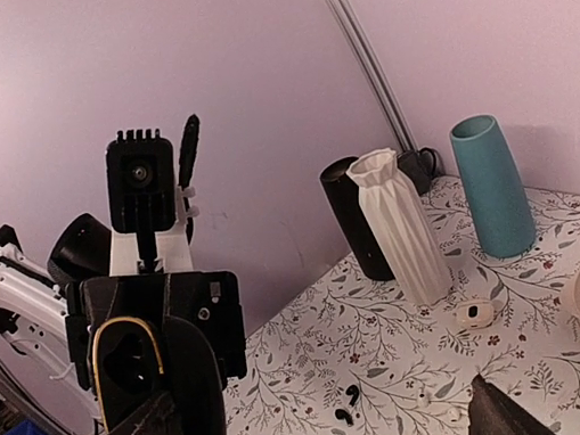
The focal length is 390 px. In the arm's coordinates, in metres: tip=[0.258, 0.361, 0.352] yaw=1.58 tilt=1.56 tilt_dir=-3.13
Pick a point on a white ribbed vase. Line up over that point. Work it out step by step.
White ribbed vase: at (398, 232)
Spot straight below the gripper: below the picture
Offset right in the picture ≈ 0.018 m
Offset up in the picture ≈ 0.389 m
Picture right, in the arm's axes = (cos(yaw), sin(yaw)) = (cos(1.58), sin(1.58)) = (-0.009, 1.000)
Picture up, in the arm's axes = (-sin(yaw), cos(yaw)) = (-1.000, -0.009)
Move = offset right × picture right + offset up × picture up = 0.018 × (-0.009, 1.000) + 0.389 × (-1.000, -0.009) = (-0.389, 0.014) m
New position = tip + move = (0.258, 0.361) + (-0.389, 0.014) = (-0.131, 0.375) m
Length of the move = √((-0.389)² + 0.014²) = 0.389 m
Lined up to begin with (within 0.02 m)? 0.389 ≥ 0.02, so no
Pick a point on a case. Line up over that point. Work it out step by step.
Case: at (124, 363)
Spot straight below the gripper: below the picture
Offset right in the picture ≈ -0.057 m
Offset up in the picture ≈ 0.015 m
Picture right, in the arm's axes = (cos(yaw), sin(yaw)) = (cos(1.58), sin(1.58)) = (-0.009, 1.000)
Picture up, in the arm's axes = (-sin(yaw), cos(yaw)) = (-1.000, -0.009)
Move = offset right × picture right + offset up × picture up = -0.057 × (-0.009, 1.000) + 0.015 × (-1.000, -0.009) = (-0.014, -0.057) m
New position = tip + move = (0.258, 0.361) + (-0.014, -0.057) = (0.244, 0.304) m
Length of the move = √((-0.014)² + (-0.057)²) = 0.059 m
Lined up to begin with (within 0.02 m)? 0.059 ≥ 0.02, so no
